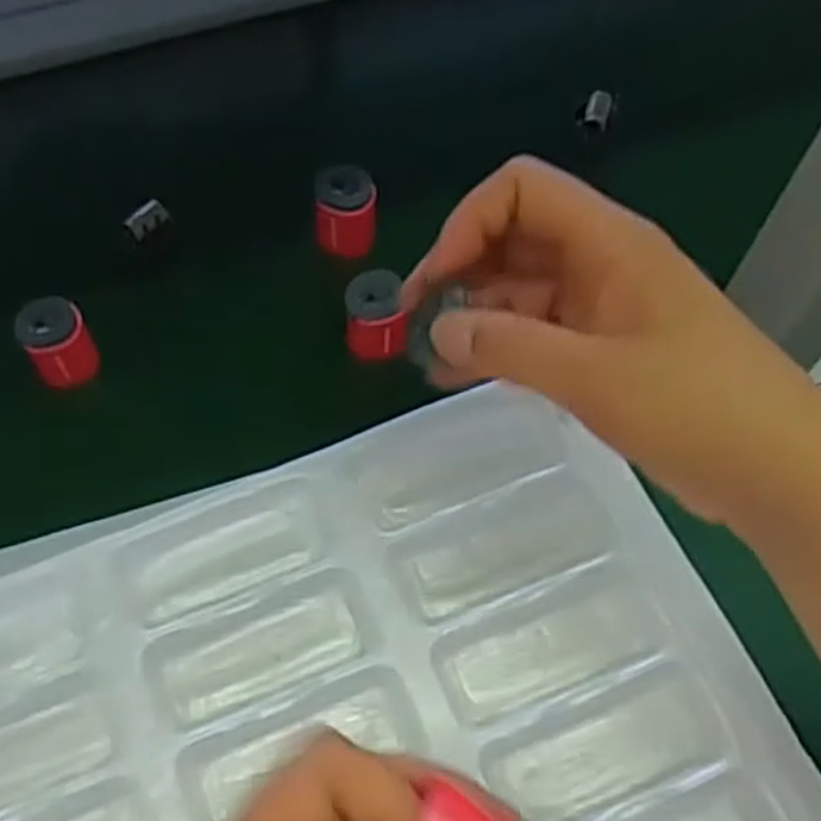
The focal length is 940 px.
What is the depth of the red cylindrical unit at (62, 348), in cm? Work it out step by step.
Edge pixels: (36, 299), (76, 387)
Real size: about 4.7 cm
Size in the image = sqrt((76 - 36)^2 + (387 - 299)^2) = 97 px
Distance from the camera = focal length * real size / size in the image = 940 * 4.7 / 97 = 45.5 cm
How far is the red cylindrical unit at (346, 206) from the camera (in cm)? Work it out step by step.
Edge pixels: (346, 164), (346, 259)
Real size: about 4.9 cm
Size in the image = 259 - 164 = 95 px
Distance from the camera = focal length * real size / size in the image = 940 * 4.9 / 95 = 48.5 cm
